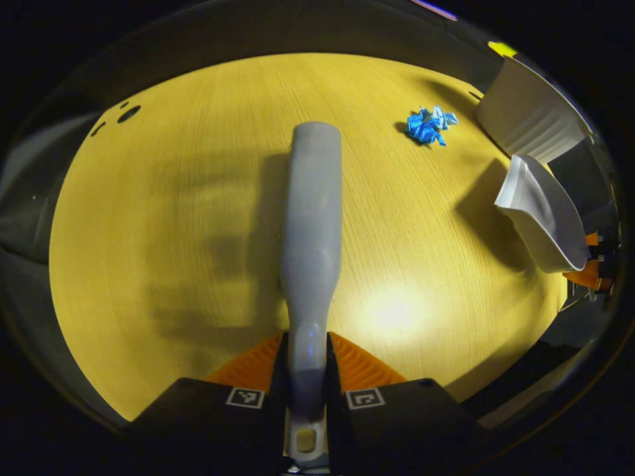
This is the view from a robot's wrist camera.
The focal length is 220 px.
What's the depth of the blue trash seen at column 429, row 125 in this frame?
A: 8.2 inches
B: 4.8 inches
A: 8.2 inches
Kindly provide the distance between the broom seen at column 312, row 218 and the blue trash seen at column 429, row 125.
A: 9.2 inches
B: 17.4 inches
A: 9.2 inches
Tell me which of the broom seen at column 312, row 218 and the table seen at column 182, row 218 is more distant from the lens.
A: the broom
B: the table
B: the table
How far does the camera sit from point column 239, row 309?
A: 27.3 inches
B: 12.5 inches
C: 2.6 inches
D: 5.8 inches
D: 5.8 inches
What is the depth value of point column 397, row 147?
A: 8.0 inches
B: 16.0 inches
A: 8.0 inches
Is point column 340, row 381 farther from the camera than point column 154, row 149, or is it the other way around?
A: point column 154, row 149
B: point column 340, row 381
A: point column 154, row 149
